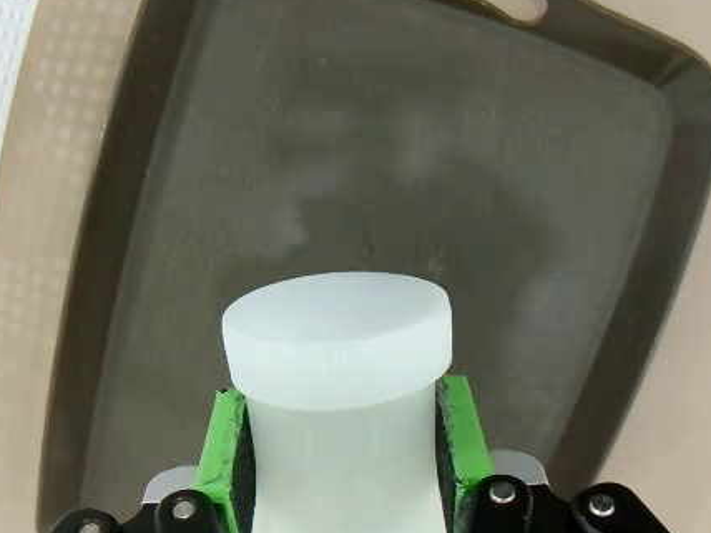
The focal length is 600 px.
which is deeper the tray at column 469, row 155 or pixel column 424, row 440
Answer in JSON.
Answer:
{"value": "tray at column 469, row 155"}
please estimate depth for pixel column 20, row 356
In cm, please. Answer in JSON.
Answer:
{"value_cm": 31.9}
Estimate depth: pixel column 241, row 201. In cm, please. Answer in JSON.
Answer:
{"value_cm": 29.3}
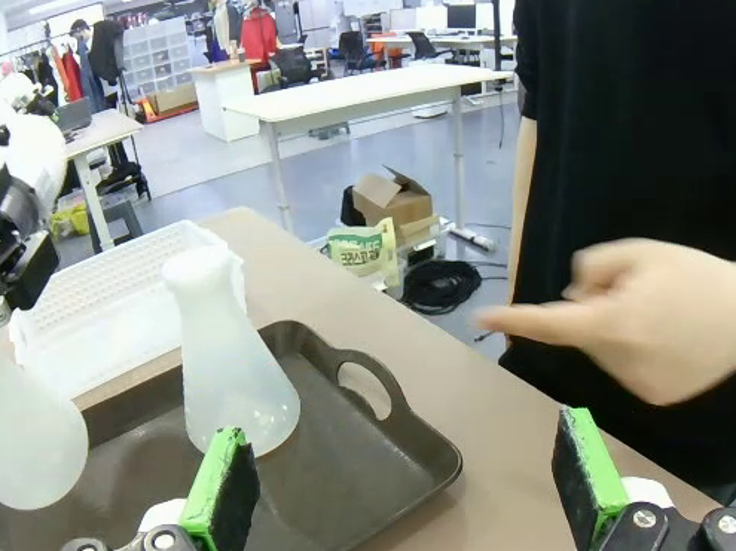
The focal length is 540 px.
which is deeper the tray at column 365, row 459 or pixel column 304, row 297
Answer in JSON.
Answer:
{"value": "pixel column 304, row 297"}
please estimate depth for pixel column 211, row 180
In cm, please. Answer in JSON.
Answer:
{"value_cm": 429.5}
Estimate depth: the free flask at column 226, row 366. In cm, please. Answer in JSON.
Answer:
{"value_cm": 40.2}
